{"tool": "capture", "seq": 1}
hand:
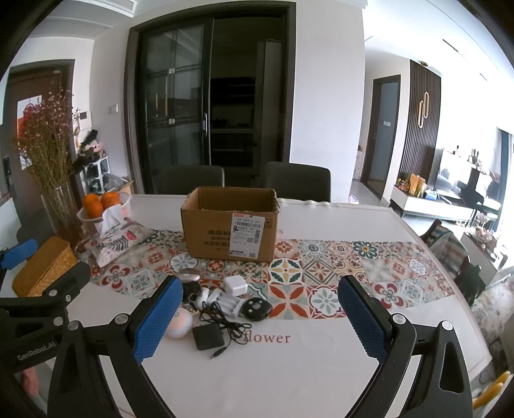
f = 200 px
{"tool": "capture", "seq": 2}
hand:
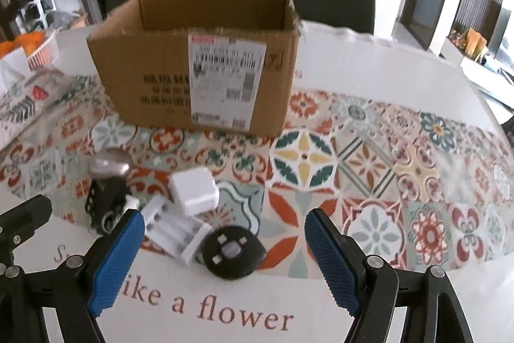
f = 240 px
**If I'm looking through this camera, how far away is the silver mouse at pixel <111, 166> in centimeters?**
27.1 cm

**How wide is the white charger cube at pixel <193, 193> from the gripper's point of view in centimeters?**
4.7 cm

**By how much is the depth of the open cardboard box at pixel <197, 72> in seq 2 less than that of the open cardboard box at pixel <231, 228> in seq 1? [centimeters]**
21.7 cm

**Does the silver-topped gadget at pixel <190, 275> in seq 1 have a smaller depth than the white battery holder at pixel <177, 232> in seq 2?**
No

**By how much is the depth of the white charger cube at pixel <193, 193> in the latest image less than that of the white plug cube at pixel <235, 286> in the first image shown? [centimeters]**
17.3 cm

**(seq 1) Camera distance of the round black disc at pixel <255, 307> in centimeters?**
37.2 cm

